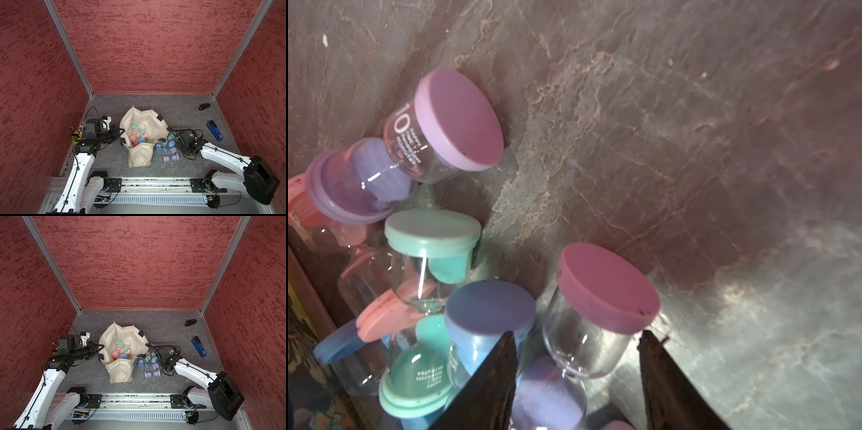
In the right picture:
Q: distance from the purple-capped hourglass at (x=550, y=399) to the spot at pixel (x=384, y=89), in inches?
A: 8 inches
Q: Tell me if the purple-capped hourglass at (x=550, y=399) is nearer to the camera than 1.9 inches.
A: no
Q: How far away does the spot at pixel (x=539, y=172) sit from the point where this was shot, in inches?
A: 5 inches
Q: Can you tell how far the spot at pixel (x=445, y=123) is from the camera, in inches?
A: 4 inches
Q: I want to know how far the spot at pixel (x=480, y=149) is from the camera. Measure in inches.
A: 4 inches
Q: What's the range from the camera to the spot at pixel (x=384, y=89), in inches?
A: 6 inches
Q: Find the distance between the spot at pixel (x=517, y=134) and the camera. Measure in inches.
A: 5 inches
Q: what's the real distance the spot at pixel (x=628, y=47) to the spot at pixel (x=445, y=123)
Measure in inches.
A: 3 inches
